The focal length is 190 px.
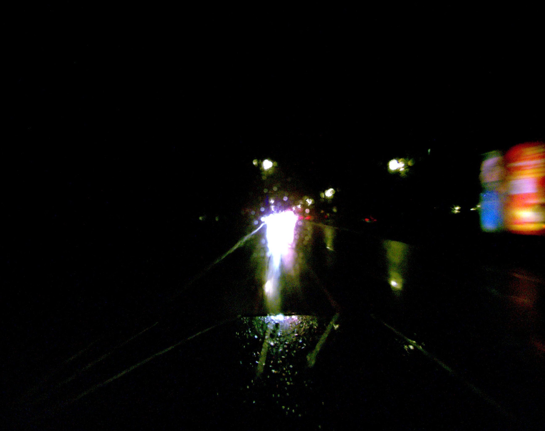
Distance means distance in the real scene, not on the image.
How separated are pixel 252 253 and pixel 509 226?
1009 cm

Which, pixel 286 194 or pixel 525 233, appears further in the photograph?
pixel 286 194

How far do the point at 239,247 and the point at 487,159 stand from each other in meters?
11.7

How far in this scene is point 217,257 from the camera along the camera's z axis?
23.8 feet

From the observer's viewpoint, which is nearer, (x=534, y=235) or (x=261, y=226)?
(x=534, y=235)

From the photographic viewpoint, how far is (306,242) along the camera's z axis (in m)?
12.1

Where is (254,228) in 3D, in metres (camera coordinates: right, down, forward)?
(-2.17, 1.28, 22.37)

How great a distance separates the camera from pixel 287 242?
12358 millimetres

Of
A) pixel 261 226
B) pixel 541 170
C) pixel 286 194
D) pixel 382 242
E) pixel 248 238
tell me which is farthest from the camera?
pixel 286 194

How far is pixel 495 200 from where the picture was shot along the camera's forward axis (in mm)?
7611

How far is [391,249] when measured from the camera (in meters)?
9.10

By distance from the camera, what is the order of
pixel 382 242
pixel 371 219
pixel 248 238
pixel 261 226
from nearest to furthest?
1. pixel 382 242
2. pixel 248 238
3. pixel 261 226
4. pixel 371 219

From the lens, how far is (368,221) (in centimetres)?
3813

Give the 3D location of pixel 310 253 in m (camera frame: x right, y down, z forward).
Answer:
(1.66, 1.59, 8.59)

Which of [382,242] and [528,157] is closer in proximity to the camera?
[528,157]

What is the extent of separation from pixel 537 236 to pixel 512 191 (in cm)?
180

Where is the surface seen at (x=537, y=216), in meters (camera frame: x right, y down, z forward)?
(9.45, -0.04, 6.85)

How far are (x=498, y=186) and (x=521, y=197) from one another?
0.71 meters

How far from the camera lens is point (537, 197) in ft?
22.7

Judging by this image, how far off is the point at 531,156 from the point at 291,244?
1021 cm

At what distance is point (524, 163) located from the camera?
22.9 feet

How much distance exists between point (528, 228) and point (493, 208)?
1155mm

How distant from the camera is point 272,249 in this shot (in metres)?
9.79
